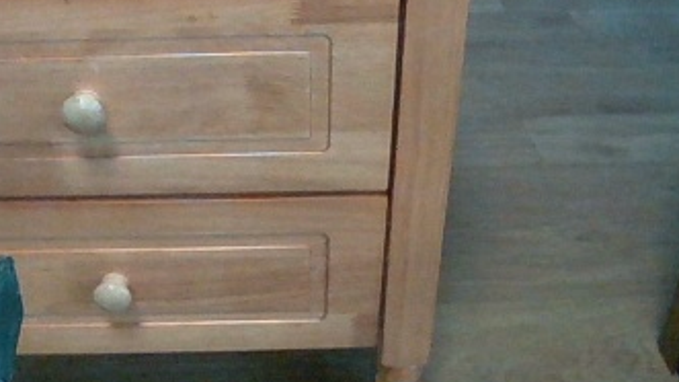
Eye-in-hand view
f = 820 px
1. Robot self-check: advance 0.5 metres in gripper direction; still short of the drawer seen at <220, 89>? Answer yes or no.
no
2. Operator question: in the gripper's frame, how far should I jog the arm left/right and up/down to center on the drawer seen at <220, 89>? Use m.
In the tool frame, pointing the fingers straight at the drawer seen at <220, 89> calls for a shift of 0.044 metres left and 0.173 metres down.
